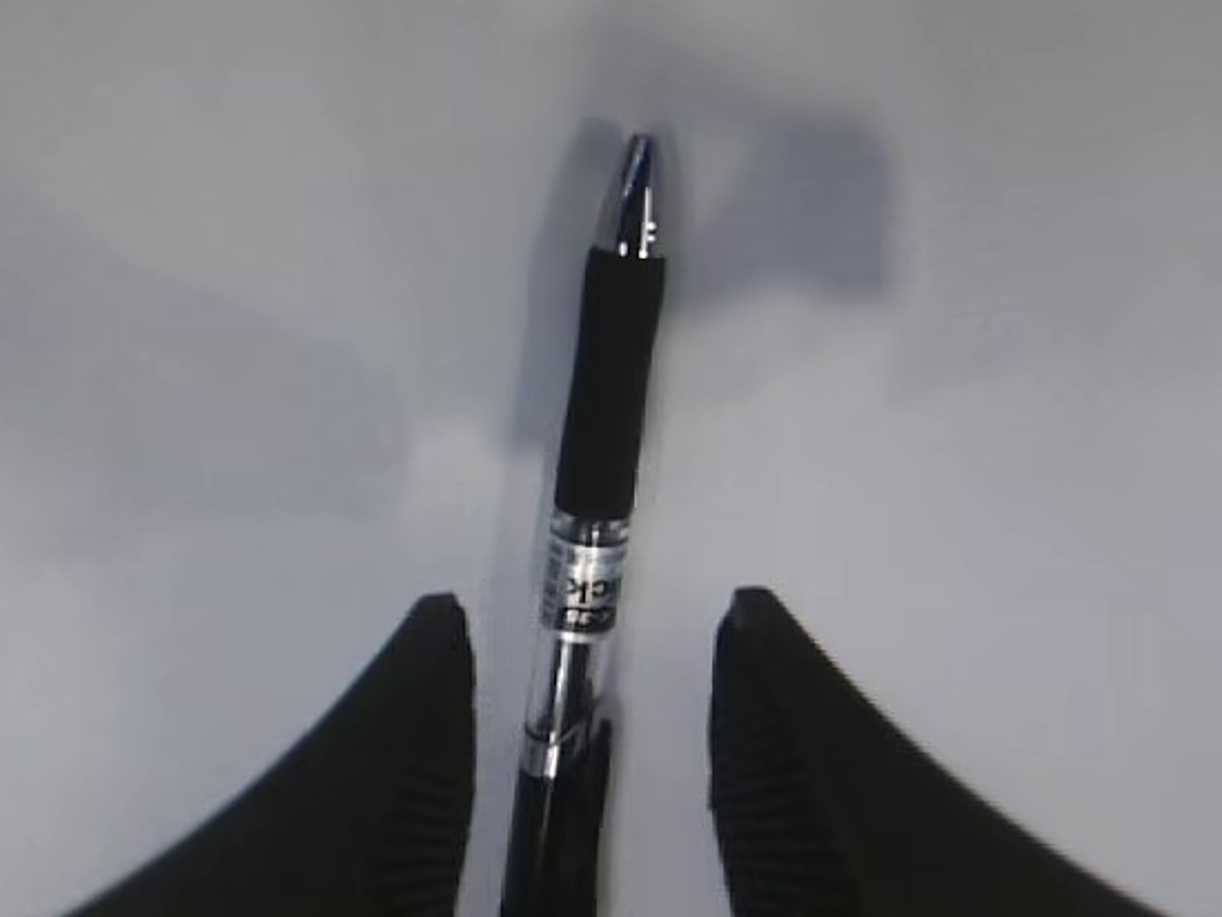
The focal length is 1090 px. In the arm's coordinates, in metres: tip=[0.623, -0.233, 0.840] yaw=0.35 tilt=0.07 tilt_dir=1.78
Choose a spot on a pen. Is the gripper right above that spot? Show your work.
Pen: pixel (550, 875)
Going straight down, the gripper lands at: (578, 484)
Offset right in the picture ≈ -0.004 m
Offset up in the picture ≈ -0.064 m
Picture right, in the arm's axes = (cos(yaw), sin(yaw)) = (cos(0.35), sin(0.35)) = (0.939, 0.343)
Picture up, in the arm's axes = (-sin(yaw), cos(yaw)) = (-0.343, 0.939)
Move = offset right × picture right + offset up × picture up = -0.004 × (0.939, 0.343) + (-0.064) × (-0.343, 0.939) = (0.018, -0.061) m
Target = tip + move = (0.623, -0.233) + (0.018, -0.061) = (0.641, -0.294) m
Distance to move = √(0.018² + (-0.061)²) = 0.064 m
Lined up (within 0.02 m)? 0.064 ≥ 0.02, so no
